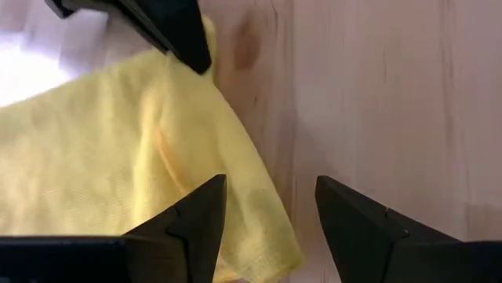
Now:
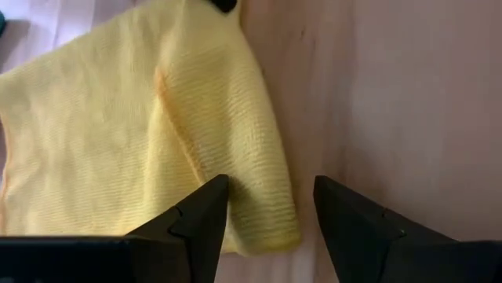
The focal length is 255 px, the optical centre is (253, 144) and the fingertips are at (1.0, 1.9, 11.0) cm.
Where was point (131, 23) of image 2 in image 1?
[111, 79]
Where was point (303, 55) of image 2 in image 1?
[259, 118]
